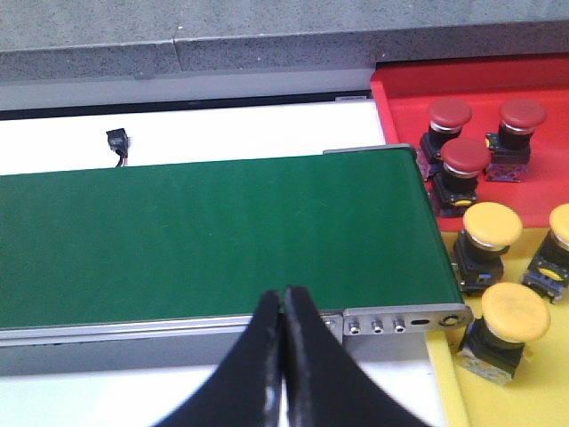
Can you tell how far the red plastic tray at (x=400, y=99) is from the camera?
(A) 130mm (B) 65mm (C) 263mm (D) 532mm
(D)
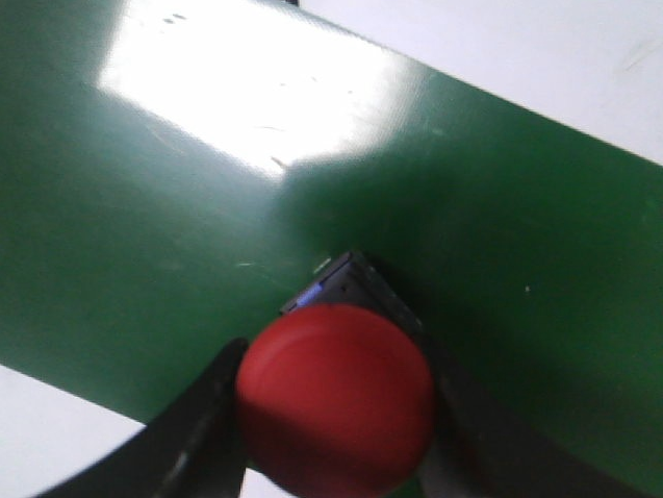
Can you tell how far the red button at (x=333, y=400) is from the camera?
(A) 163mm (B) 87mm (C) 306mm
(B)
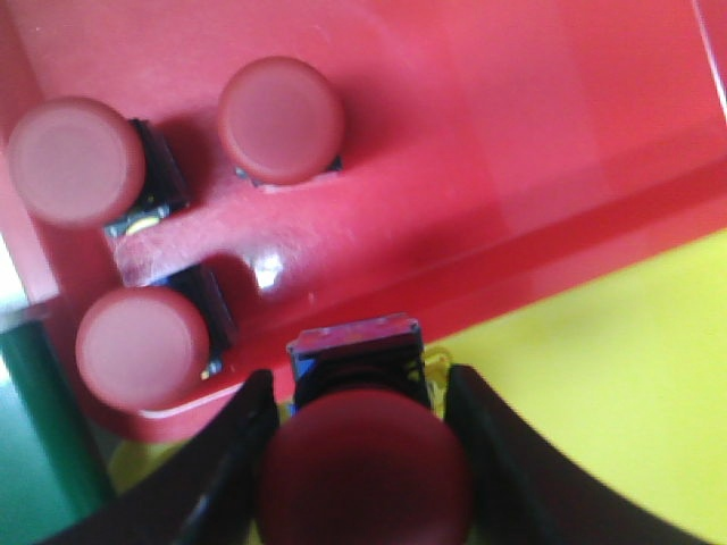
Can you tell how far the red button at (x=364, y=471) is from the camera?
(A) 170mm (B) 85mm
(B)
